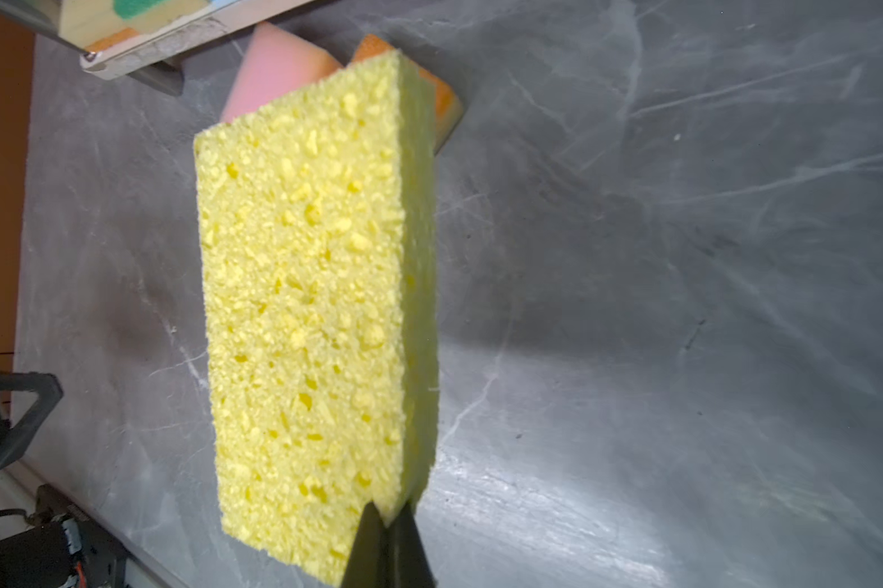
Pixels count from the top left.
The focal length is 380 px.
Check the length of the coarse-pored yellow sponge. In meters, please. Somewhere around 0.115 m.
